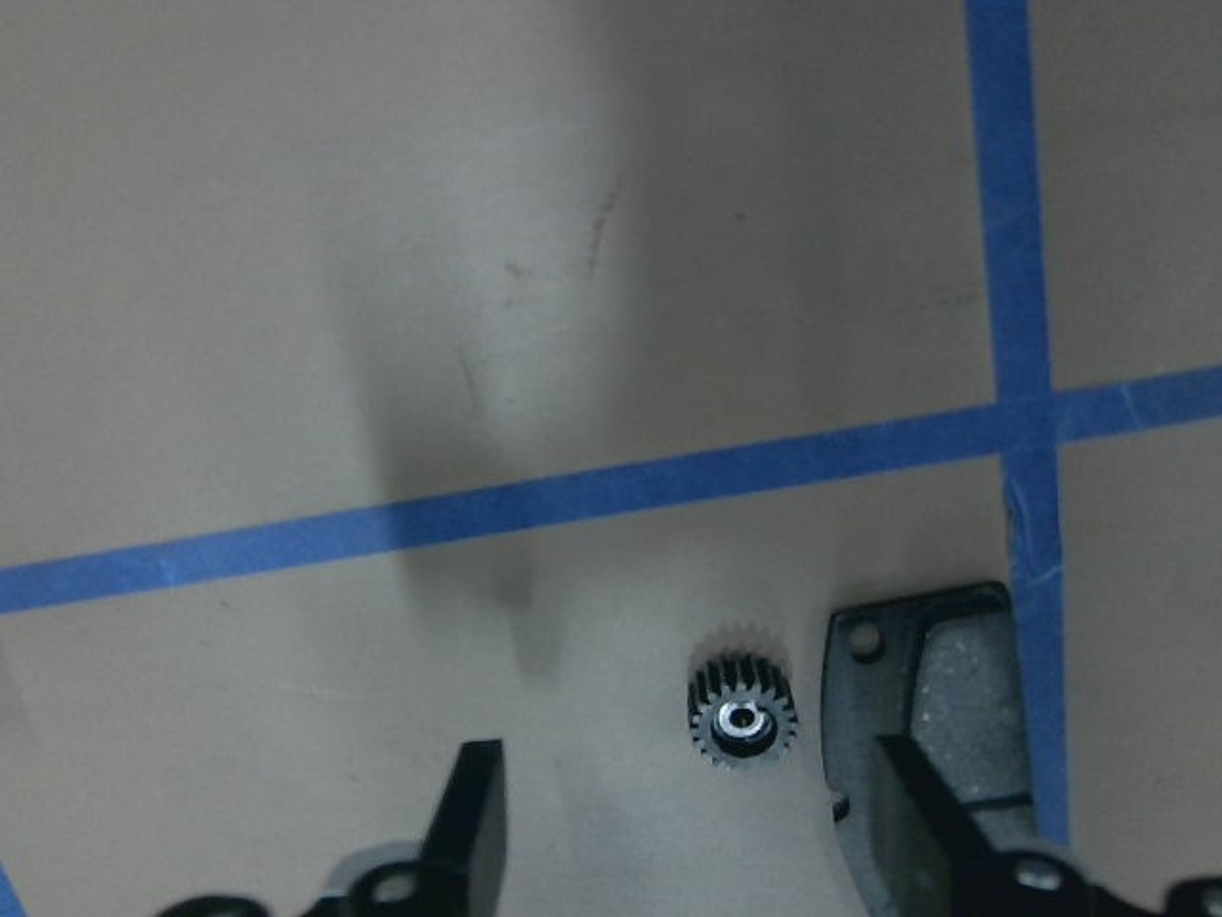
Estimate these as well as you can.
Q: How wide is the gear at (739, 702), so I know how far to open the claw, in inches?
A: It's about 0.8 in across.
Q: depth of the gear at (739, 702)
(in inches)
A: Estimated at 7.0 in.
